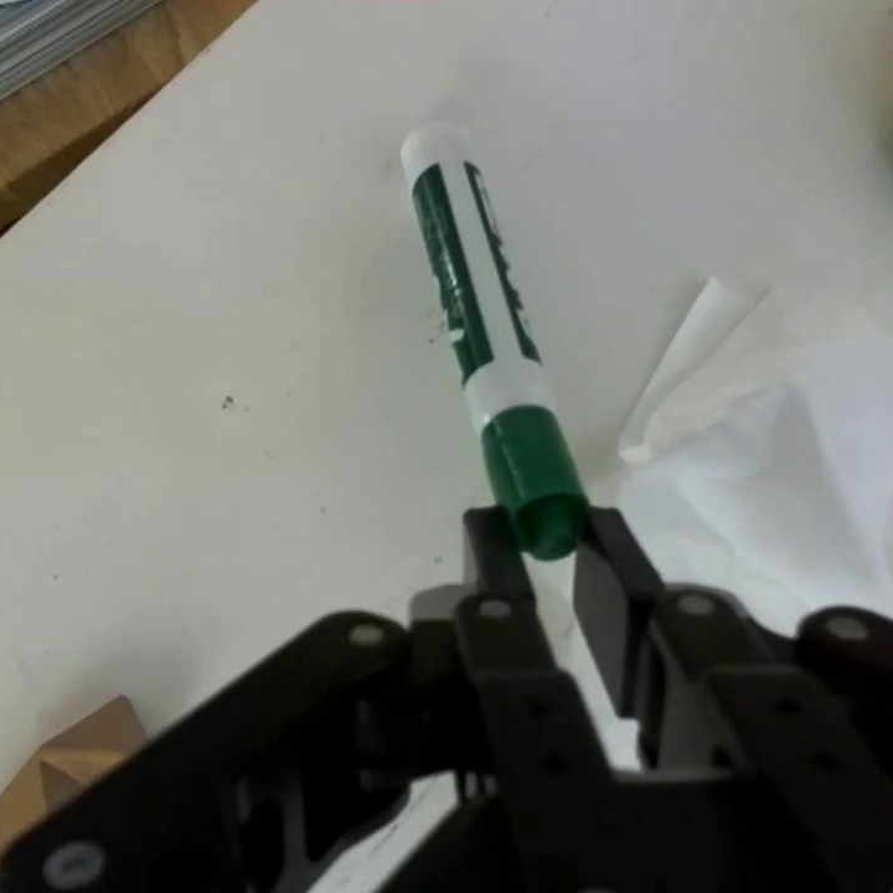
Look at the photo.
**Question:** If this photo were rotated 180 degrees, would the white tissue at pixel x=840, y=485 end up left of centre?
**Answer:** yes

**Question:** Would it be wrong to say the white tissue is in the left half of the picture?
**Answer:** yes

